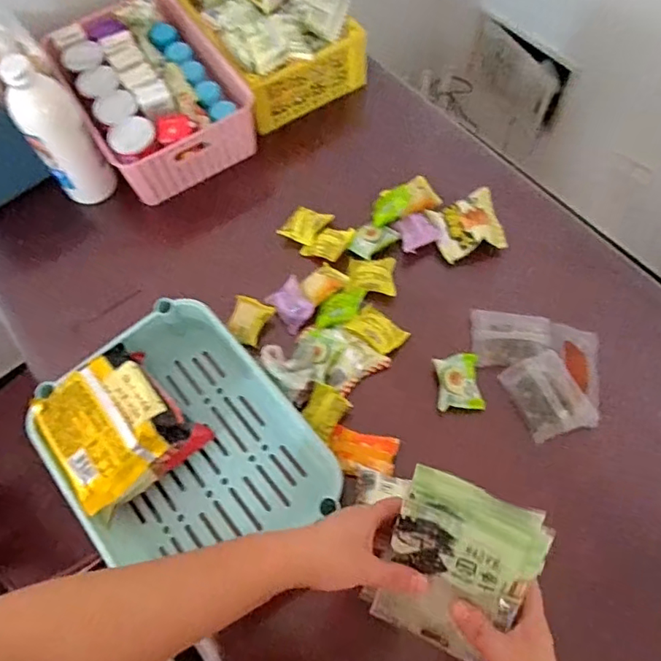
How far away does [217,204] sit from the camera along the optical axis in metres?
0.956

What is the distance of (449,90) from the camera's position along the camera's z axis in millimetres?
1535

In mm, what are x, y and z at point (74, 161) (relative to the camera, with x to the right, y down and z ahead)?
(-381, -251, 805)

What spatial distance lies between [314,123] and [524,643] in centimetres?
82.5

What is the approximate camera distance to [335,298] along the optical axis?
74.8cm

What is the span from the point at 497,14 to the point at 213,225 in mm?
957

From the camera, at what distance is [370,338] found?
730mm

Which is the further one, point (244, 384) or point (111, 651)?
point (244, 384)

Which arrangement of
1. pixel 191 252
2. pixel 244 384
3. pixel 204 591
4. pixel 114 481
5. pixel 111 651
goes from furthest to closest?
pixel 191 252
pixel 244 384
pixel 114 481
pixel 204 591
pixel 111 651

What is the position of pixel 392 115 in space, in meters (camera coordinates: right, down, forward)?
(0.106, -0.369, 0.931)

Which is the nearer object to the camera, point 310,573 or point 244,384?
point 310,573

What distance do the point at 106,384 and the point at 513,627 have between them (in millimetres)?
509

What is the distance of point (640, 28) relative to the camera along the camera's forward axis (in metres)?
1.183

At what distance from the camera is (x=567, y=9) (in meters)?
1.249

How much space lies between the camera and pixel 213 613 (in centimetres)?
42.7

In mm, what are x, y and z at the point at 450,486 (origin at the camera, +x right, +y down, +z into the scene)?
(102, 134, 463)

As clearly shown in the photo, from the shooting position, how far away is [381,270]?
77.0 centimetres

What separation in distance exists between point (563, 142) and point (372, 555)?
128.3cm

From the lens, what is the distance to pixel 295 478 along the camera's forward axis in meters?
0.681

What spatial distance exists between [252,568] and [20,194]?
0.723 meters

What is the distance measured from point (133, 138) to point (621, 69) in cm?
110.5

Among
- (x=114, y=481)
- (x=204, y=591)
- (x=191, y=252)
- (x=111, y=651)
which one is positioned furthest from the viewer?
(x=191, y=252)

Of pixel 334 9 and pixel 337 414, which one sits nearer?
pixel 337 414
